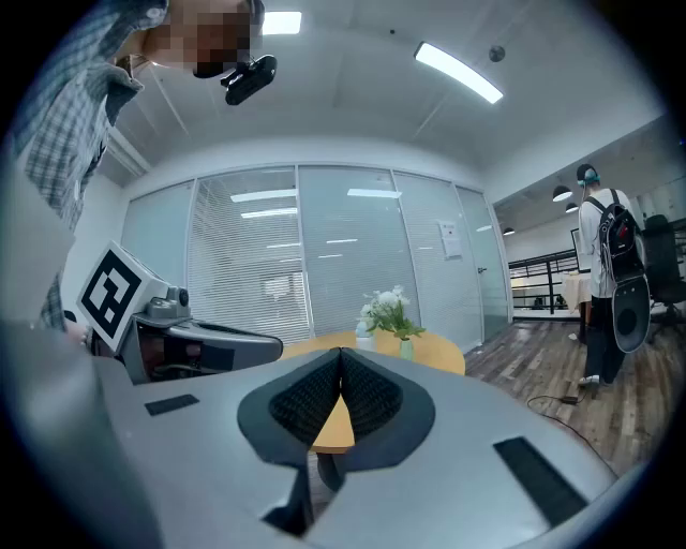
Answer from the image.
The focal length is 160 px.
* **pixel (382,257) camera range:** 151 centimeters
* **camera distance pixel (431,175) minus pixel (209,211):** 66 centimeters
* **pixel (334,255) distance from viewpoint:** 141 centimeters
